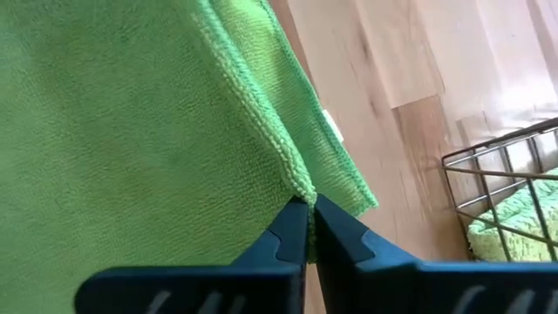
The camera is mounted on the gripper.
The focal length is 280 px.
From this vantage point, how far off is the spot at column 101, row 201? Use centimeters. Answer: about 14.1 cm
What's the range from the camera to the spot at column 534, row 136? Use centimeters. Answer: about 20.7 cm
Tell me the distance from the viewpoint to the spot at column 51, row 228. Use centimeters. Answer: about 13.8 cm
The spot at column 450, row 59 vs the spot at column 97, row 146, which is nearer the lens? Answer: the spot at column 97, row 146
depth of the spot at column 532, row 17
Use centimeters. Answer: about 21.6 cm
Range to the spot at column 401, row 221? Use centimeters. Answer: about 18.1 cm
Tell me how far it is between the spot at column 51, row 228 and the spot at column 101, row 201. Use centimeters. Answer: about 2.7 cm
